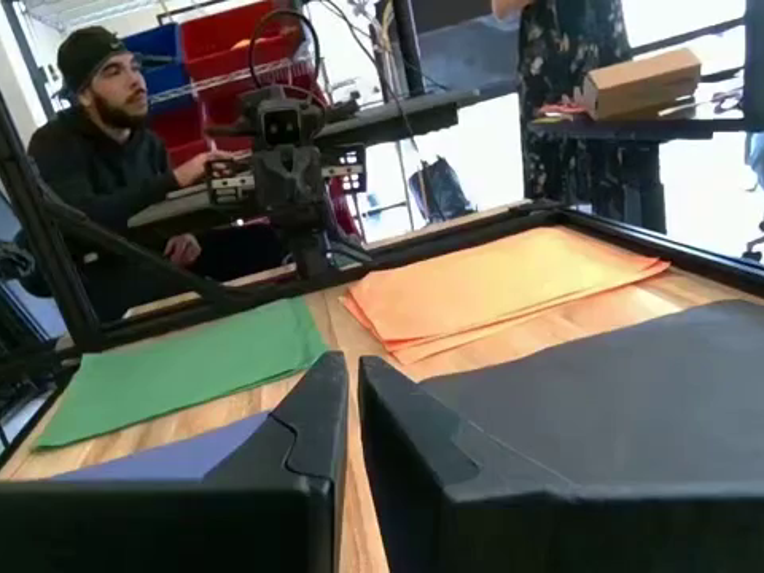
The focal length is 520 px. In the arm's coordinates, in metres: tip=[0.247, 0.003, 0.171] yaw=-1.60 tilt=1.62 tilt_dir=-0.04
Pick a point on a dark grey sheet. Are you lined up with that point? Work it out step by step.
Dark grey sheet: pixel (667, 403)
Going straight down, the gripper lands: below the picture
Gap right in the picture ~ 0.188 m
Gap up in the picture ~ 0.202 m
Picture right, in the arm's axes = (cos(yaw), sin(yaw)) = (cos(-1.60), sin(-1.60)) = (-0.029, -1.000)
Picture up, in the arm's axes = (-sin(yaw), cos(yaw)) = (1.000, -0.029)
Move = gap right * picture right + gap up * picture up = 0.188 * (-0.029, -1.000) + 0.202 * (1.000, -0.029) = (0.197, -0.194) m
Target = tip + move = (0.247, 0.003) + (0.197, -0.194) = (0.444, -0.191) m
Length of the move = sqrt(0.197**2 + (-0.194)**2) = 0.276 m
Lined up (within 0.02 m)? 0.276 >= 0.02, so no
